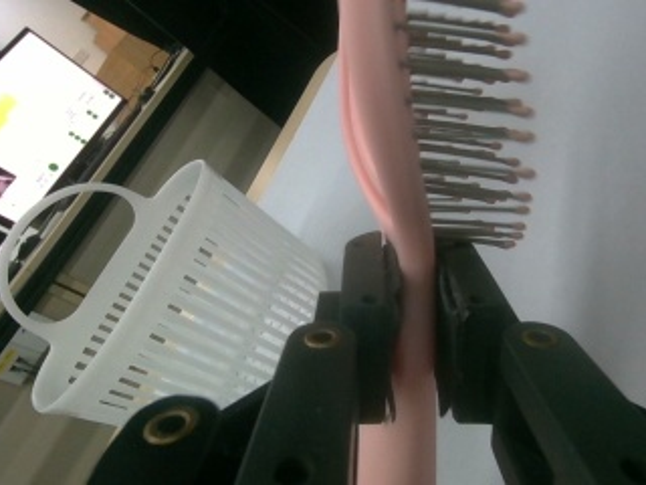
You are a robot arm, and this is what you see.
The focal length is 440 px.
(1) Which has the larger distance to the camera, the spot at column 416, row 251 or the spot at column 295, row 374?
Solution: spot at column 416, row 251
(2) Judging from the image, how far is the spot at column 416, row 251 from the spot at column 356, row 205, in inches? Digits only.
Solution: 7.9
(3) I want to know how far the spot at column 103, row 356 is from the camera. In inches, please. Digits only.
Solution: 7.1
